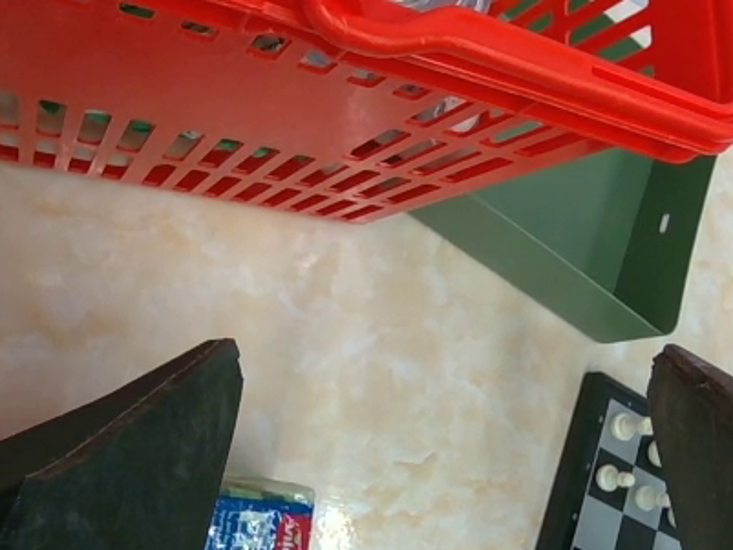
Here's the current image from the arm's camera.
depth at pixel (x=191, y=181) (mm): 353
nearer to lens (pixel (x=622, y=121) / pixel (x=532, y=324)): pixel (x=622, y=121)
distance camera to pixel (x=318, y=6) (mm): 151
